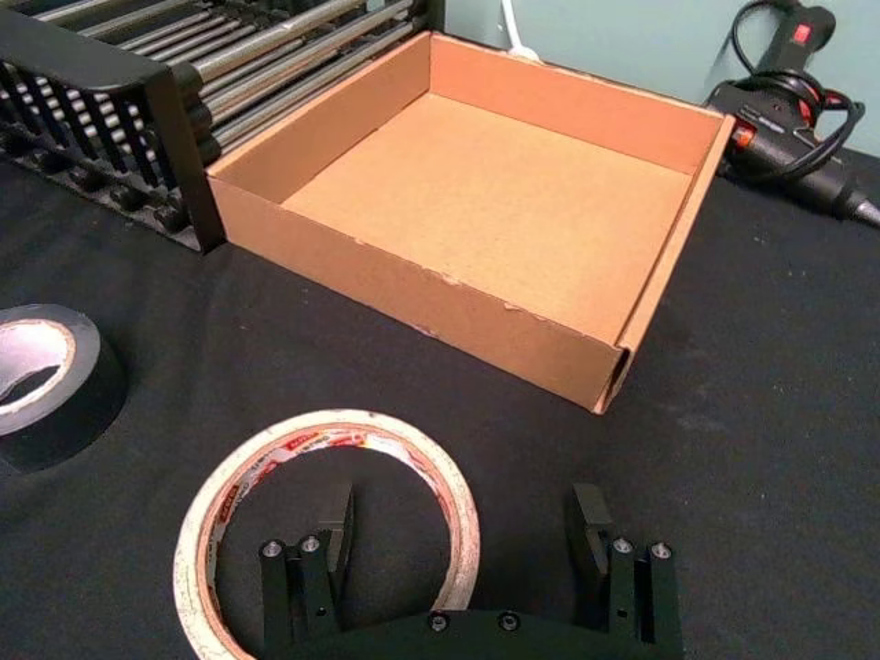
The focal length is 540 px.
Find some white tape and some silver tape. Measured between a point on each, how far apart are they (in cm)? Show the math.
White tape: at (332, 433), depth ≈ 19.7 cm
Silver tape: at (76, 399), depth ≈ 18.2 cm
Difference across the image ≈ 8.5 cm
Depth difference = 19.7 - 18.2 = 1.5 cm
Total distance = √(difference across the image² + depth difference²) = √(8.5² + 1.5²) = 8.6 cm
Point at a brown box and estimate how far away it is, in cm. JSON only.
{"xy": [414, 294], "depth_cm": 22.0}
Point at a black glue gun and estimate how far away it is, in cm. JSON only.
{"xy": [791, 124], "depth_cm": 29.7}
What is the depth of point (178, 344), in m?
0.227
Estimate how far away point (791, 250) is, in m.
0.281
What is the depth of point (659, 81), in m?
0.399
